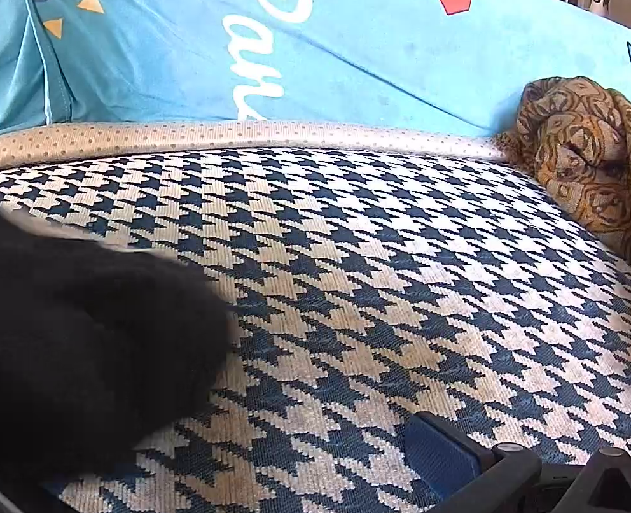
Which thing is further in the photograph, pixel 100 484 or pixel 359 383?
pixel 359 383

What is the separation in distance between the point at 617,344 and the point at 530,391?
7.1 centimetres

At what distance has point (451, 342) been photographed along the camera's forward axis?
7.11 inches

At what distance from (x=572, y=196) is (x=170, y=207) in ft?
0.822

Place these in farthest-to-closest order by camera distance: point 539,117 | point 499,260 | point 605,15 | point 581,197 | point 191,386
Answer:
point 605,15
point 539,117
point 581,197
point 499,260
point 191,386

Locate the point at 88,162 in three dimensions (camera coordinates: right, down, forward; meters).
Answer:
(-0.145, -0.064, 0.280)

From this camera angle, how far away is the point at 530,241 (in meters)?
0.254

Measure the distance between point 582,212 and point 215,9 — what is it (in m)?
0.290

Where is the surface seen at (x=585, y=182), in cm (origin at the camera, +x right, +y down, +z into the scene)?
(18.6, -5.4, 28.6)

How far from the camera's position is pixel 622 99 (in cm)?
29.8

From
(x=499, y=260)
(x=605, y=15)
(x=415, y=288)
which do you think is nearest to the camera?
(x=415, y=288)

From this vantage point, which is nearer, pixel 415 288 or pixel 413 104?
pixel 415 288

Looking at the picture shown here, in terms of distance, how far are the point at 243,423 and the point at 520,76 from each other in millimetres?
400

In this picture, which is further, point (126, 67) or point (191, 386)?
point (126, 67)

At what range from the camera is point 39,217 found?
0.221 m

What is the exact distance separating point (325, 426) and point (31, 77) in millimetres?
312

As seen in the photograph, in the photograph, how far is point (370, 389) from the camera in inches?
6.18

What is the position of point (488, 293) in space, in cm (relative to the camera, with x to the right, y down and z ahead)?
(8.0, 1.6, 20.9)

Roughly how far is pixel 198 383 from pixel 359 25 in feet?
1.014

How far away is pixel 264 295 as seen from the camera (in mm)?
189

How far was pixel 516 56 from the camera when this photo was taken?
38.8 centimetres

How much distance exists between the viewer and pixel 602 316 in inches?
8.18

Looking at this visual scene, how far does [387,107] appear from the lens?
367 mm
